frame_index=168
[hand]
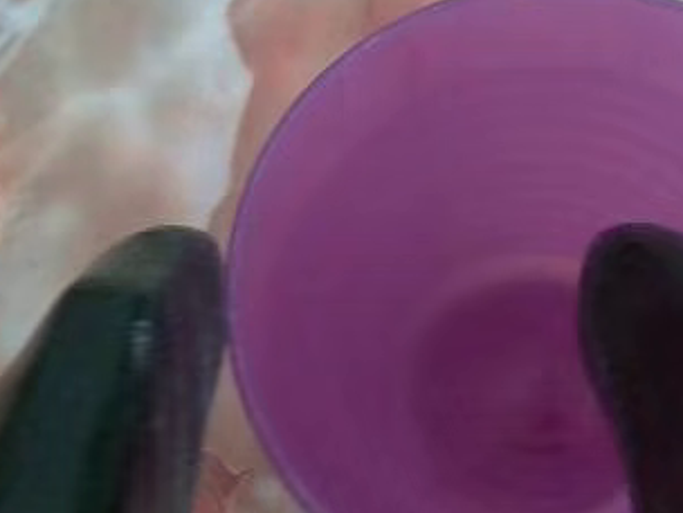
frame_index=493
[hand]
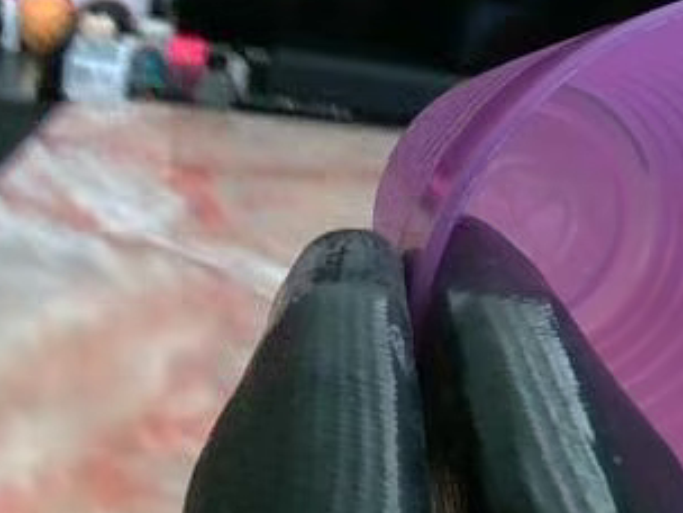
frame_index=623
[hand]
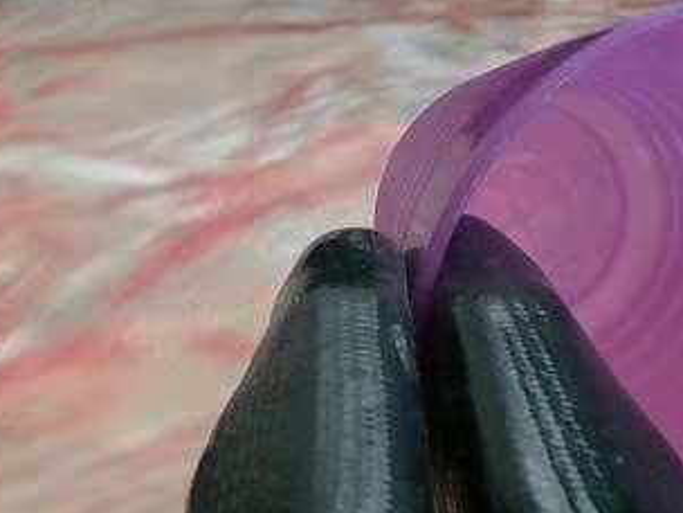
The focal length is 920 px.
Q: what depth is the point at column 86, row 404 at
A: Looks like 33.6cm.
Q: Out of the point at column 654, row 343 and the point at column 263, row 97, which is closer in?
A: Looks like the point at column 654, row 343.
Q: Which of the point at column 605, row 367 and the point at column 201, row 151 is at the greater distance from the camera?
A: Looks like the point at column 201, row 151.
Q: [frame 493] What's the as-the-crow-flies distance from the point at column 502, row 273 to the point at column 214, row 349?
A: Estimated: 42.6cm.
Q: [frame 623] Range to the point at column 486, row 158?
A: Looks like 8.5cm.
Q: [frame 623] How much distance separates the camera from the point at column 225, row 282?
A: I'd say 40.5cm.
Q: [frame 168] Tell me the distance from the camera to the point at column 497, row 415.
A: I'd say 10.8cm.
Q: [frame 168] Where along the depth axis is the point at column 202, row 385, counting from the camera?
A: 9.1cm or so.
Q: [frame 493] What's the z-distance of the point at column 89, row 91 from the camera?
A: Looks like 137.4cm.
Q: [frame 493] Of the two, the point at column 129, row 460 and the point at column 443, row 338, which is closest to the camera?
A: The point at column 443, row 338 is closest.
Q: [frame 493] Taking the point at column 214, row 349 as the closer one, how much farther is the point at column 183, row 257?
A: Approximately 9.7cm.
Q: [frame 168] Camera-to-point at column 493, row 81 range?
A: The camera is 12.4cm from the point at column 493, row 81.
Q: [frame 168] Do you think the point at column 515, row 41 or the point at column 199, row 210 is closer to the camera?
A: The point at column 515, row 41 sits closer.
